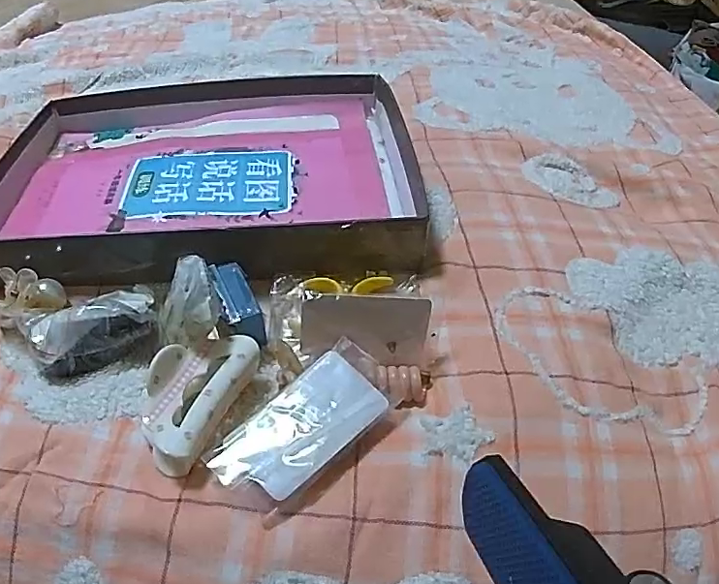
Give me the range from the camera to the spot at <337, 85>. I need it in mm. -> Approximately 497 mm.
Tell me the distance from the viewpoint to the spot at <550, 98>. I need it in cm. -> Approximately 56 cm.
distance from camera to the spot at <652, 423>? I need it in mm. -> Approximately 280 mm.
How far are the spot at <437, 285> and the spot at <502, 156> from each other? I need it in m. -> Approximately 0.17 m.
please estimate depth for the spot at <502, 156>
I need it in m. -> Approximately 0.46 m.
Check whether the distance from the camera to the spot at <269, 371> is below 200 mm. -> No.
